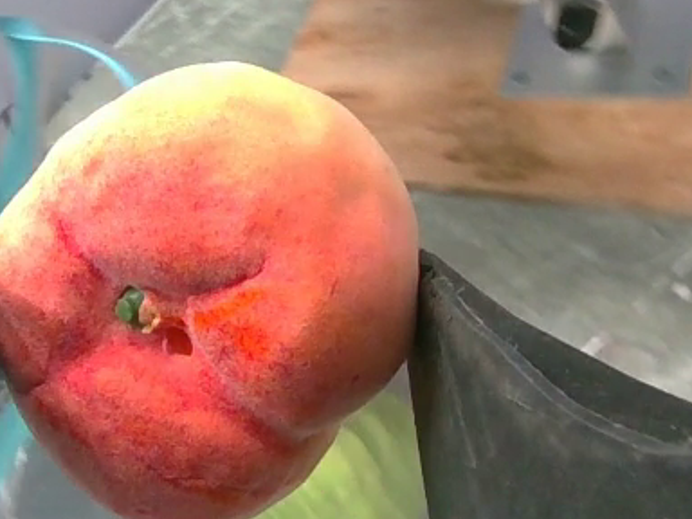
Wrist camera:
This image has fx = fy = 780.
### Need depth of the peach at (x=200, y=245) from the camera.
About 4.5 inches.

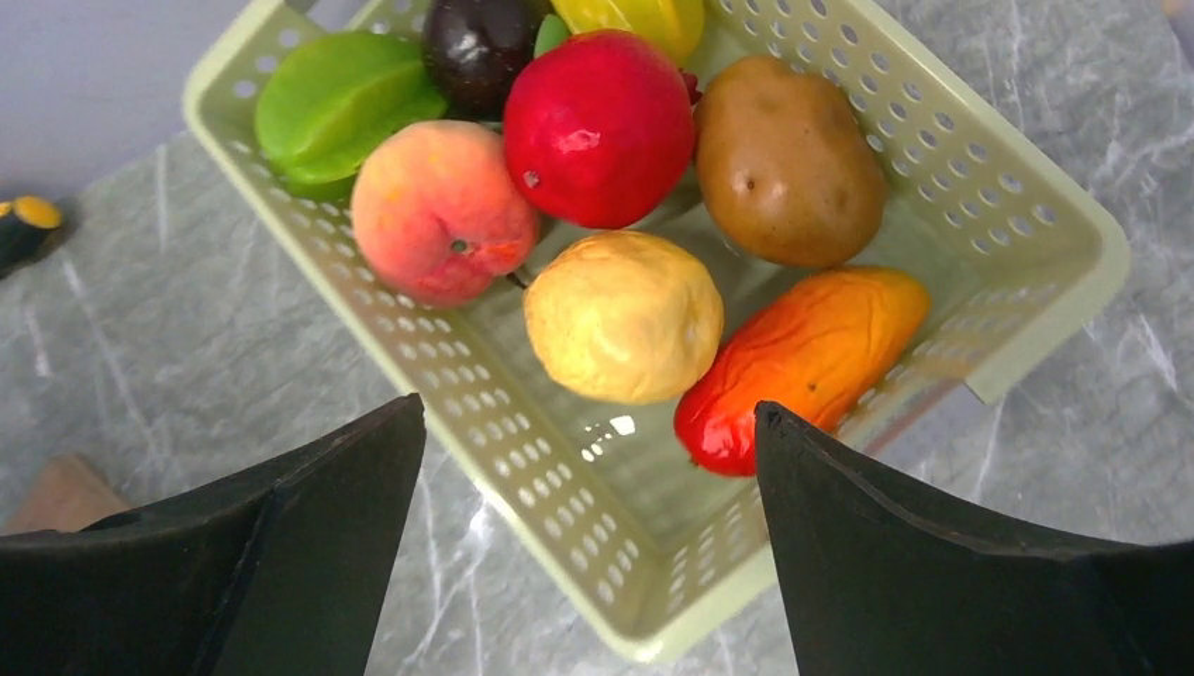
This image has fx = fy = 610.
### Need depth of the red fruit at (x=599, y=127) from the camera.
About 8.3 inches.

